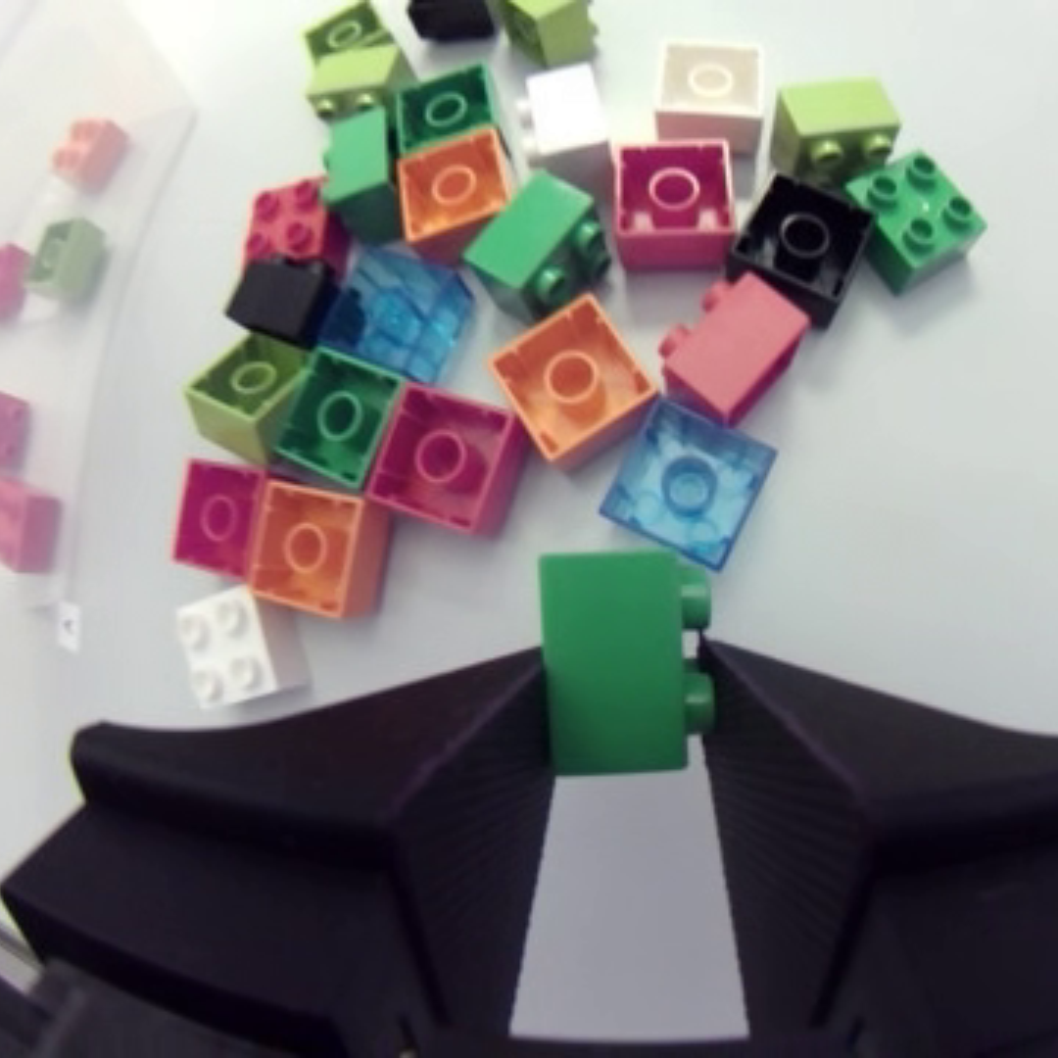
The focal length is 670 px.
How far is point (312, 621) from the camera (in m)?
0.178
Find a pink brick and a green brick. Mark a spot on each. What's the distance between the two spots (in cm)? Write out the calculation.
Pink brick: at (727, 354), depth ≈ 14.9 cm
Green brick: at (621, 598), depth ≈ 9.1 cm
Gap in the image plane ≈ 5.0 cm
Depth gap = 14.9 - 9.1 = 5.8 cm
Distance = √(gap in the image plane² + depth gap²) = √(5.0² + 5.8²) = 7.7 cm
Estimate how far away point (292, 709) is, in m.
0.174
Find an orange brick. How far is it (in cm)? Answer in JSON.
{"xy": [321, 533], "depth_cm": 15.9}
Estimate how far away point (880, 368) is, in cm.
17.6
